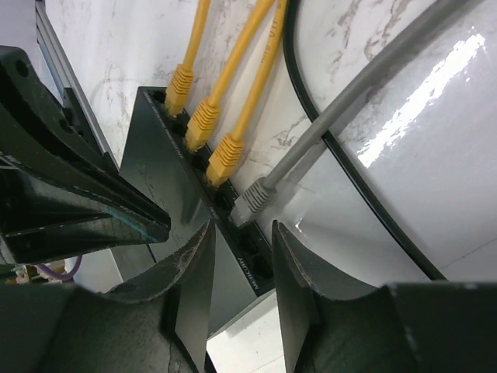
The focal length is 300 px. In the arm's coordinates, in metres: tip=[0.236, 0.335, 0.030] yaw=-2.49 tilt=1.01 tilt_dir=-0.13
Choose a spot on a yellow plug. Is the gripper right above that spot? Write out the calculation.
Yellow plug: at (223, 161)
Spot straight below the gripper: (257, 225)
Error right in the picture ≈ -0.023 m
Error up in the picture ≈ 0.031 m
Picture right, in the arm's axes = (cos(yaw), sin(yaw)) = (cos(-2.49), sin(-2.49)) = (-0.795, -0.606)
Picture up, in the arm's axes = (-sin(yaw), cos(yaw)) = (0.606, -0.795)
Move = error right × picture right + error up × picture up = -0.023 × (-0.795, -0.606) + 0.031 × (0.606, -0.795) = (0.037, -0.011) m
New position = tip + move = (0.236, 0.335) + (0.037, -0.011) = (0.273, 0.324) m
Distance to move = √(0.037² + (-0.011)²) = 0.039 m
Lined up (within 0.02 m)? 0.039 ≥ 0.02, so no
